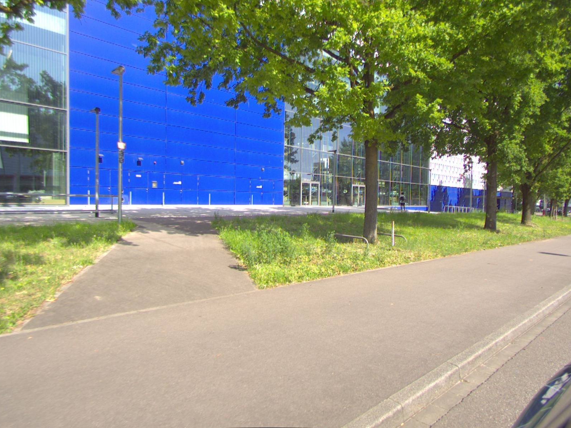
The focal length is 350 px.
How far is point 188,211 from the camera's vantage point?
61.3 feet

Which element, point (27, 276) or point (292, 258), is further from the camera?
point (292, 258)

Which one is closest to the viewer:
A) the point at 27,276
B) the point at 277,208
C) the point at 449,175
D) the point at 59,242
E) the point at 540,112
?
the point at 27,276

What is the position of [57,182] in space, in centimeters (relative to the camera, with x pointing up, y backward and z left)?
(169, -1889, 1253)

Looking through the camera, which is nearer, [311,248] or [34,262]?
[34,262]

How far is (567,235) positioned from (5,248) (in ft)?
78.5

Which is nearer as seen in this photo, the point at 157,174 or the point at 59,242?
the point at 59,242

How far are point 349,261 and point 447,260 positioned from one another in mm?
3090

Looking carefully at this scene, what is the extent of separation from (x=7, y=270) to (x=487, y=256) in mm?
11037

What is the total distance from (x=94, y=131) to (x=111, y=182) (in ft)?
9.70

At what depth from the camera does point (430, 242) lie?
11.7 m

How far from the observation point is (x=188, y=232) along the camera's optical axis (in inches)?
408

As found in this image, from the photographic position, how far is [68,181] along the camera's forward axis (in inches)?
760

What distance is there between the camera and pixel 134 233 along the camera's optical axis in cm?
969

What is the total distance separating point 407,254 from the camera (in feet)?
30.6

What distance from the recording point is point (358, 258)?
27.7 feet

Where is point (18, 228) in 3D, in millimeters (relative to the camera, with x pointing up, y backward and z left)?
(-348, -8557, 6653)

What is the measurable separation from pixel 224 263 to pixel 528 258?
27.3ft

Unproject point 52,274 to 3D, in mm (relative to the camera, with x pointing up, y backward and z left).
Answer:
(-887, -5234, 3522)

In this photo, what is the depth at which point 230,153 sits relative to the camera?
26.9 meters

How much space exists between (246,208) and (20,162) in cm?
1275

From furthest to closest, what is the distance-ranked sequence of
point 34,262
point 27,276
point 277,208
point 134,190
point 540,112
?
point 277,208
point 134,190
point 540,112
point 34,262
point 27,276

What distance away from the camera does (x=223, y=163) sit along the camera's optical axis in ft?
86.8
